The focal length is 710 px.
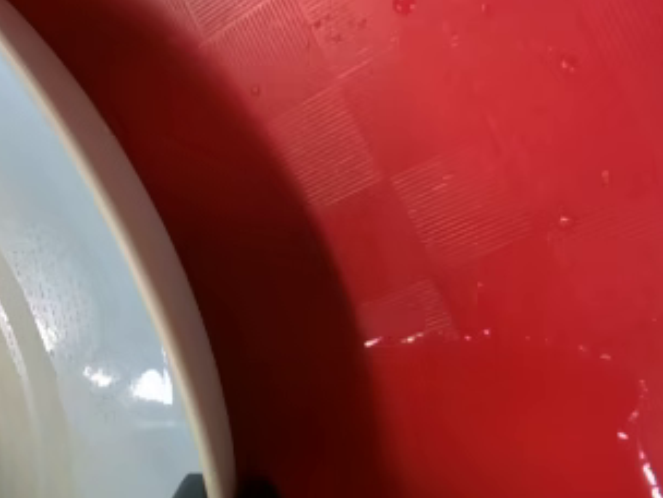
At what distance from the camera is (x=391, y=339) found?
89mm

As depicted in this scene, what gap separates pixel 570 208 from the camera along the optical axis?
0.08 metres

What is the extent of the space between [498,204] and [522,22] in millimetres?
19

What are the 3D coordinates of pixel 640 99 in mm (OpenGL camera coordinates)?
(30, 15, -75)

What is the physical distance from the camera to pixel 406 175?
0.08 metres

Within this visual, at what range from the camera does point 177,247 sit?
3.71 inches

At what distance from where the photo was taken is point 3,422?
0.10 meters

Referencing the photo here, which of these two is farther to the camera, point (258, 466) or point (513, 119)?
point (258, 466)

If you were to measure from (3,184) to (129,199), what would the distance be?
0.02m

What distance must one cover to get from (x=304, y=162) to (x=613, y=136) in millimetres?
33

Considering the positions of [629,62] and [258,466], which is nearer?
[629,62]

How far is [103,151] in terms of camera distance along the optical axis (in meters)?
0.09

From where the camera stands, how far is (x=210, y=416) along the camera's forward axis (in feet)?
0.29

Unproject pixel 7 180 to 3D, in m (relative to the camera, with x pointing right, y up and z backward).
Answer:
(-0.045, 0.010, -0.093)

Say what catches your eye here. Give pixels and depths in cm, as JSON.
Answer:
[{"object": "wet tray", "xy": [585, 247], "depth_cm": 8.0}]

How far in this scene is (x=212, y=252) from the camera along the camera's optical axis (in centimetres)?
9.3

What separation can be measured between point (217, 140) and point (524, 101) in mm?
36
